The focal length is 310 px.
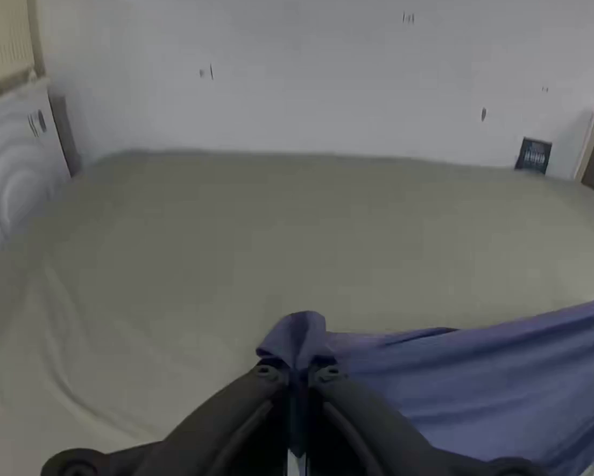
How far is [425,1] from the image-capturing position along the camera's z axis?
702 millimetres

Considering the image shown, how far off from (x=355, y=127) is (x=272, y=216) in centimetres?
50.8

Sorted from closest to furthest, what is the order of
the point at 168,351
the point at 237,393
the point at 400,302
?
1. the point at 237,393
2. the point at 168,351
3. the point at 400,302

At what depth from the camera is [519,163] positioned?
3.315 feet

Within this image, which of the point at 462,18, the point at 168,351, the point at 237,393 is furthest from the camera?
the point at 462,18

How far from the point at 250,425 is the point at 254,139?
1028 mm

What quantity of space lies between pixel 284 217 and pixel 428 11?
31.22 inches

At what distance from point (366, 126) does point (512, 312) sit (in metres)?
0.747

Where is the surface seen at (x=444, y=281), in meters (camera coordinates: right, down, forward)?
(0.270, 0.081, 0.516)

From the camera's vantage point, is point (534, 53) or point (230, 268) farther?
point (534, 53)

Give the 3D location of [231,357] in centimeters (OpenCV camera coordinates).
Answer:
(-9.1, 16.7, 40.2)

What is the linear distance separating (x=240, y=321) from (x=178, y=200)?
1.375 feet

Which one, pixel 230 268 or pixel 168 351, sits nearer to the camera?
pixel 168 351

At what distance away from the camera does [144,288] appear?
1.617ft

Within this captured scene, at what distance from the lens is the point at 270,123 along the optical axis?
978mm

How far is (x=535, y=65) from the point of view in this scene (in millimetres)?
771

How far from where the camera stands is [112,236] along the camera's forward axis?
60.7 cm

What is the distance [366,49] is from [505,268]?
744 millimetres

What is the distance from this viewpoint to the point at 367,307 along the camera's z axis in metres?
0.476

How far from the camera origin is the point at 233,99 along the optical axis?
0.932m

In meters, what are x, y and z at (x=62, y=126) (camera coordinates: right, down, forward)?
(-0.979, -0.454, 0.967)

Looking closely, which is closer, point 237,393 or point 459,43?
point 237,393

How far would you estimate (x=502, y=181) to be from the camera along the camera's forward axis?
87.0 centimetres
